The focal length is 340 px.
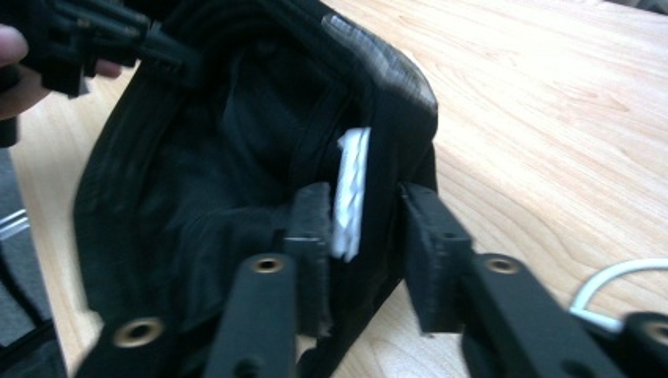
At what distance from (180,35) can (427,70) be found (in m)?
0.228

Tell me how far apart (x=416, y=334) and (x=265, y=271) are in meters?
0.135

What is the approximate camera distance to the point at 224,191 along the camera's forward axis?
201mm

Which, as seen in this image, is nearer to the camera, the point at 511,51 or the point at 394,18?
the point at 511,51

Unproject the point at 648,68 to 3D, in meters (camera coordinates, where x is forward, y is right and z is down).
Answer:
(0.304, 0.281, -0.107)

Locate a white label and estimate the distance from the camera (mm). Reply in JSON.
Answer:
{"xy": [352, 189], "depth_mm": 94}

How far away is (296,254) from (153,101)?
175mm

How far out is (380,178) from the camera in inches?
3.76

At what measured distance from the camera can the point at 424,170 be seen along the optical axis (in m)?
0.139

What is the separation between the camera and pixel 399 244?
0.100 m

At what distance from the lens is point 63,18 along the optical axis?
0.160 metres

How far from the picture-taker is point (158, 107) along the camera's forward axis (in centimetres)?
20.3

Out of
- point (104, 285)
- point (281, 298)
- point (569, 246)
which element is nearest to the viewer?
point (281, 298)

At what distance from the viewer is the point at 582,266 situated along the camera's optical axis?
0.630 ft

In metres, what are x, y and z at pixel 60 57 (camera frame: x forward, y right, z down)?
(0.163, -0.131, -0.063)

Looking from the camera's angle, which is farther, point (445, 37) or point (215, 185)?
point (445, 37)

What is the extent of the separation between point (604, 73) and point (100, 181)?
40.5 centimetres

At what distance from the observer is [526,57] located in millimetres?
332
